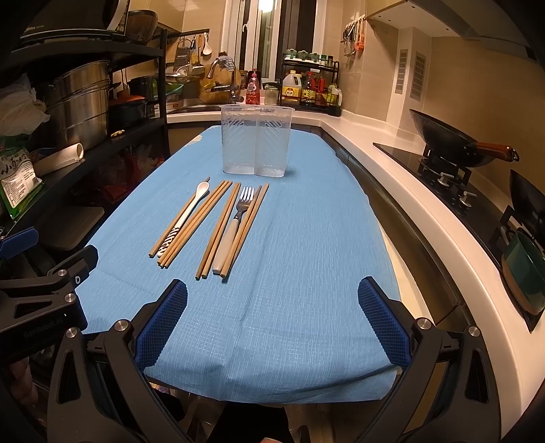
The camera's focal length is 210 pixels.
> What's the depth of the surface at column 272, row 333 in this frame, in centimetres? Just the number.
18.3
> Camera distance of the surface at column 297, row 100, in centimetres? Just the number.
121.7
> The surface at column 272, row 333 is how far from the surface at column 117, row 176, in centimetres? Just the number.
88.3
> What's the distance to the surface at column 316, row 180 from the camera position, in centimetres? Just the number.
46.0
